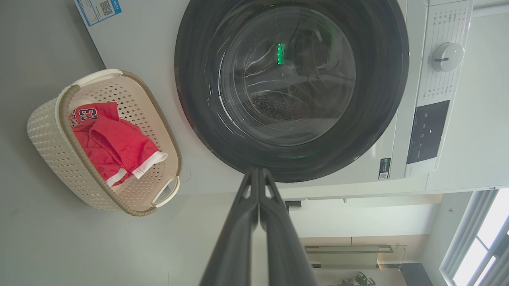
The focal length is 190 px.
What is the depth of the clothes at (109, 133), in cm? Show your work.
Real size ≈ 18.1 cm
Opposite edges: (88, 104), (141, 175)
Size in the image = √((141 − 88)² + (175 − 104)²) = 89 px
Depth = focal length × real size / size in the image = 190 × 18.1 / 89 = 38.6 cm
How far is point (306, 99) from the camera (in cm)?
48.7
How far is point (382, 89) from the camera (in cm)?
39.6
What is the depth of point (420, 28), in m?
0.348
